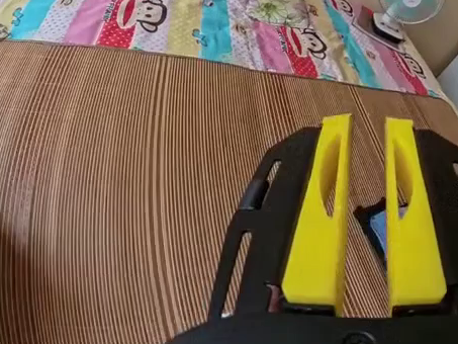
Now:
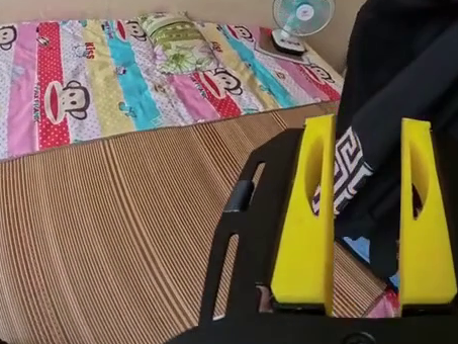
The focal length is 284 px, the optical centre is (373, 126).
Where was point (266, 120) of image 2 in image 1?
[341, 92]
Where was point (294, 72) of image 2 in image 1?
[386, 56]
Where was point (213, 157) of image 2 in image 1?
[270, 108]
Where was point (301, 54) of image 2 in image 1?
[398, 41]
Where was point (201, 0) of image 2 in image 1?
out of view
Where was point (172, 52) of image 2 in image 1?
[265, 0]
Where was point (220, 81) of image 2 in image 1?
[306, 41]
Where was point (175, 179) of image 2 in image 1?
[220, 116]
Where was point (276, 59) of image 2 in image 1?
[371, 39]
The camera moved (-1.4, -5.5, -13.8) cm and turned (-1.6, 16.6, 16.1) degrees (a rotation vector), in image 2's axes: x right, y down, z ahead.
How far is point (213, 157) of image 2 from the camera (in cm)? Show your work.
In image 1: (270, 108)
Lens distortion: too large to triangulate
Estimated depth: about 82.6 cm
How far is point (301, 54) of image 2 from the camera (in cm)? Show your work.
In image 1: (398, 41)
Lens distortion: small
With the camera's turn undone = (398, 41) rotated by (1.6, -16.6, -16.1) degrees = (289, 38)
Shift in y = 38 - 54 = -16 px
Pixels from centre = 38 - 126 = -88 px
Depth = (focal length * move down - pixels from centre * move ahead) / shift = (284 * (-5.5) - (-88) * (-13.8)) / (-16) = (-1562 - 1214.4) / (-16) = -2776.4 / (-16) = 173.5 cm
